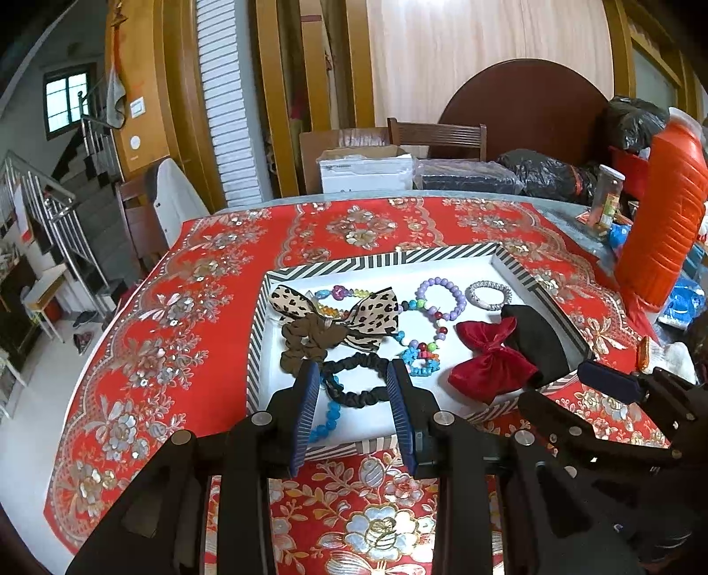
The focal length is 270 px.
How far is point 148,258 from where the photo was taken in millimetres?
1067

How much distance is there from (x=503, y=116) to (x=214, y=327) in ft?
4.23

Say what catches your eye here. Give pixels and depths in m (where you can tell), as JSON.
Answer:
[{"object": "silver bracelet", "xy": [489, 295]}, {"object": "tall orange bottle", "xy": [664, 221]}, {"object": "brown scrunchie", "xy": [310, 339], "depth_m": 0.254}, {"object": "black scrunchie", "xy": [359, 383], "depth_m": 0.244}, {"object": "leopard bow", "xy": [376, 312], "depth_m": 0.273}, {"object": "red velvet bow", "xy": [491, 361], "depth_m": 0.229}]

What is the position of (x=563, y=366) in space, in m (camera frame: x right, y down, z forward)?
(0.197, 0.066, 0.195)

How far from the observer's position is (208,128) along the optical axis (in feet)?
2.90

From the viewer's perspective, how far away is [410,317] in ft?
1.00

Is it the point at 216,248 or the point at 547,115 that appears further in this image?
the point at 547,115

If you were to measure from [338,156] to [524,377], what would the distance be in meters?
0.69

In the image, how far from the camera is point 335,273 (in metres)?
0.35

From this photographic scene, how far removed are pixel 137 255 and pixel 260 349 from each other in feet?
4.24

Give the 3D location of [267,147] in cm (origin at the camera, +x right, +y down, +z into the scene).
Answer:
(-41.5, -71.6, 111.0)

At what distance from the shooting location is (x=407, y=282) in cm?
35.0

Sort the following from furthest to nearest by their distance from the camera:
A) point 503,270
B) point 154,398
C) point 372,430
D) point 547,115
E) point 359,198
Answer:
point 547,115
point 359,198
point 503,270
point 154,398
point 372,430

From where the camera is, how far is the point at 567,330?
9.11 inches

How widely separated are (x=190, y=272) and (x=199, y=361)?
0.22 m

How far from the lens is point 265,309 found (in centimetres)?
29.9

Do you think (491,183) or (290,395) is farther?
(491,183)

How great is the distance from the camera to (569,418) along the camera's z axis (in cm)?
9.2
